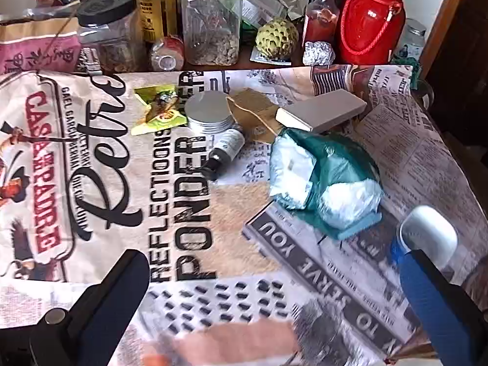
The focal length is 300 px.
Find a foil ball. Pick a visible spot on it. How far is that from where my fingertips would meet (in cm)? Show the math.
Where the fingertips would meet: at (273, 246), depth ≈ 13.1 cm
Foil ball: at (317, 52), depth ≈ 45.5 cm
Forward = object depth - fingertip depth = 45.5 - 13.1 = 32.4 cm
Right of the fingertips ≈ 6.9 cm
Down from the fingertips ≈ -21.8 cm
Distance = √(forward² + right² + down²) = √(32.4² + 6.9² + (-21.8)²) = 39.7 cm
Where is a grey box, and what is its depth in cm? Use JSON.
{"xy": [323, 109], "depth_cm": 37.5}
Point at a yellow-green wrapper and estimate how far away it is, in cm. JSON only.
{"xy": [158, 109], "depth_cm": 39.3}
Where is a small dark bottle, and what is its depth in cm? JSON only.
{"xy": [224, 150], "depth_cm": 33.8}
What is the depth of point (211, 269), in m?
0.280
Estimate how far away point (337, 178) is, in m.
0.249
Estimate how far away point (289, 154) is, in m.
0.276
